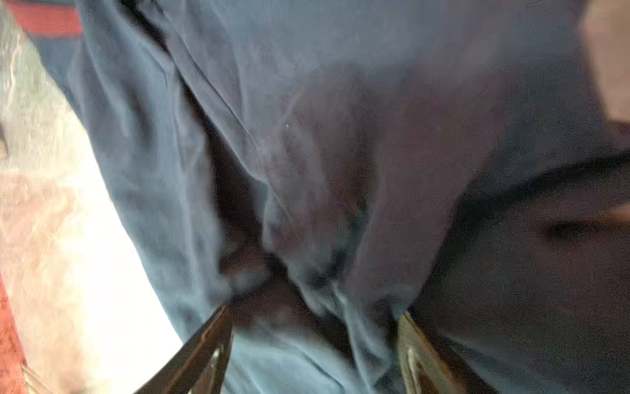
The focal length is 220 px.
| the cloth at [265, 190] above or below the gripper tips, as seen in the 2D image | Above. |
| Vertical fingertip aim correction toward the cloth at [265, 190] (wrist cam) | Up. |
